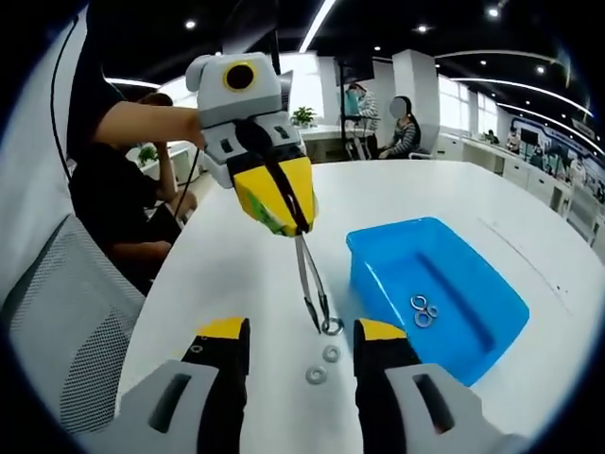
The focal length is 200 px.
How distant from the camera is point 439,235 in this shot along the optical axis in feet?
0.640

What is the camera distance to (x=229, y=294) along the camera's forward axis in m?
0.203

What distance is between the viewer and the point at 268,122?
0.510 ft

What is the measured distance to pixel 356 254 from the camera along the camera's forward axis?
0.172 metres

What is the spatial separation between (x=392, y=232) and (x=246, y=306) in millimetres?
173

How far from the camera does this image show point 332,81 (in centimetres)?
333.5

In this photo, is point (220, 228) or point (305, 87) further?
point (305, 87)

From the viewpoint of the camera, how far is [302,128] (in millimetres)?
2715

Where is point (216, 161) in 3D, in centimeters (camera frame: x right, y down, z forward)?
(-6.2, -4.9, 12.6)

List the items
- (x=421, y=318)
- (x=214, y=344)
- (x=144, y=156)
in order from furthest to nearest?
1. (x=144, y=156)
2. (x=421, y=318)
3. (x=214, y=344)

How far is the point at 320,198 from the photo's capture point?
403mm

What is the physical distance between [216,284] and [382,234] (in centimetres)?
19.7

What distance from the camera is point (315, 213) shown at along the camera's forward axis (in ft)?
0.349

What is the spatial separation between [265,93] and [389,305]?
7.85 inches

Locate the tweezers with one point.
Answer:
(309, 274)

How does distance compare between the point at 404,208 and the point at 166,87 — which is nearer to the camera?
the point at 404,208

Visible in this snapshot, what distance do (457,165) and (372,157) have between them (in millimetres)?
1616

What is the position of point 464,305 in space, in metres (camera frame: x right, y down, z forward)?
(0.167, 0.077, 0.146)
